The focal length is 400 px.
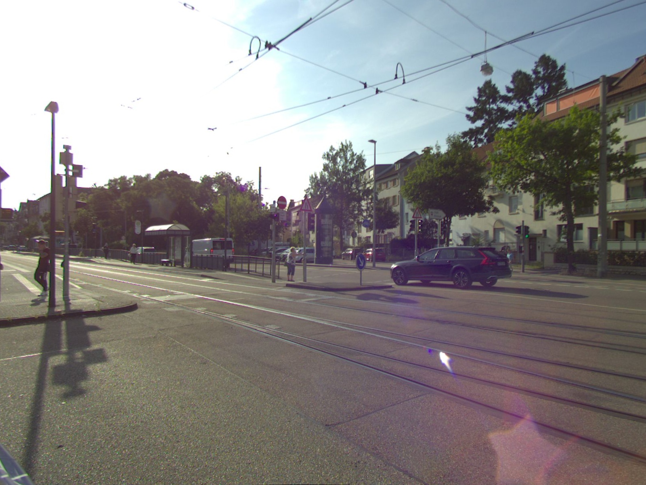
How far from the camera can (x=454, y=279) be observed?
14.9 meters

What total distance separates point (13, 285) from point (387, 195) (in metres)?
57.1

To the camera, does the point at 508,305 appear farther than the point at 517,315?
Yes

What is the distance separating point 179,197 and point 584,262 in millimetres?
47279

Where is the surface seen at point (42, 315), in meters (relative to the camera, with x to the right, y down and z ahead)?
(-5.59, 1.41, 7.79)

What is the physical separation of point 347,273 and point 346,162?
123 ft

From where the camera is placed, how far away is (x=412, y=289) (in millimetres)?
14798

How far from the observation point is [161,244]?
58850 millimetres

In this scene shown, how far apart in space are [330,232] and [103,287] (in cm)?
1947

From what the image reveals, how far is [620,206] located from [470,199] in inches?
417

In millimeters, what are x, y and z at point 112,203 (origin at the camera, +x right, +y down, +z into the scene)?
(-36256, -6498, 67904)

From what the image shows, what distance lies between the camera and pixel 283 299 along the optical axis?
11.9 m

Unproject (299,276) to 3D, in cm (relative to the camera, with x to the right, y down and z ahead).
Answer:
(-132, 187, 2266)

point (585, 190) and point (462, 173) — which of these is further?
point (462, 173)

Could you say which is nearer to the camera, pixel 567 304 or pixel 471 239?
pixel 567 304

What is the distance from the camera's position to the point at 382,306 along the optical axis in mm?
10028

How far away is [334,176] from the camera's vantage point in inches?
2283

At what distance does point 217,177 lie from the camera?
76.4 metres

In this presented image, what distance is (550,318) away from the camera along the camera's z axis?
8.70 metres

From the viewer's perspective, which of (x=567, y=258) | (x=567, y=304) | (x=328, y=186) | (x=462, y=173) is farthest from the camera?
(x=328, y=186)

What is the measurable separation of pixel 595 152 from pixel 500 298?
58.4ft

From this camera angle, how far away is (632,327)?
25.2ft

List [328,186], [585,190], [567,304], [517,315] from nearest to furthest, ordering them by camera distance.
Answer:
[517,315] < [567,304] < [585,190] < [328,186]
